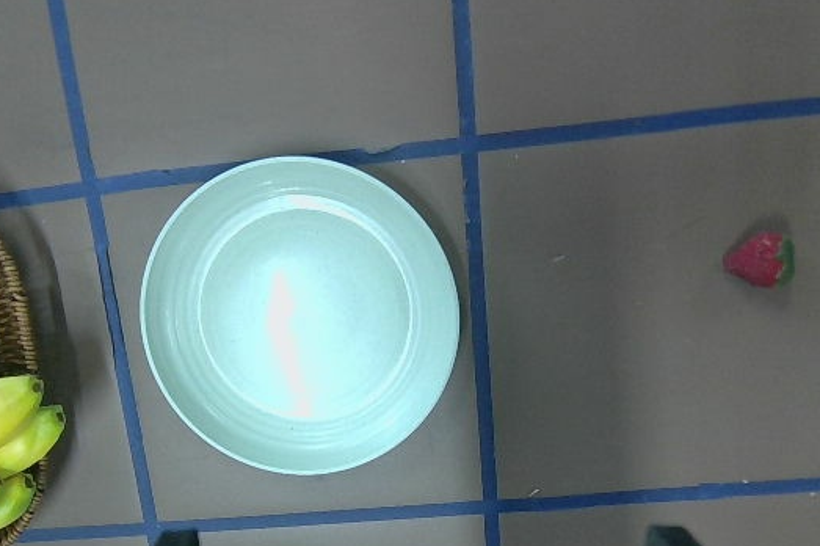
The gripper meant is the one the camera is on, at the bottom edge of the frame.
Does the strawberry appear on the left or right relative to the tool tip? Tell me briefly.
From what I can see, right.
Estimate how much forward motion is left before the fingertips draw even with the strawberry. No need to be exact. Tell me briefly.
281 millimetres from the fingertips.
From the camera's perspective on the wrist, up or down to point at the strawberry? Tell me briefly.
Up, in the camera frame.
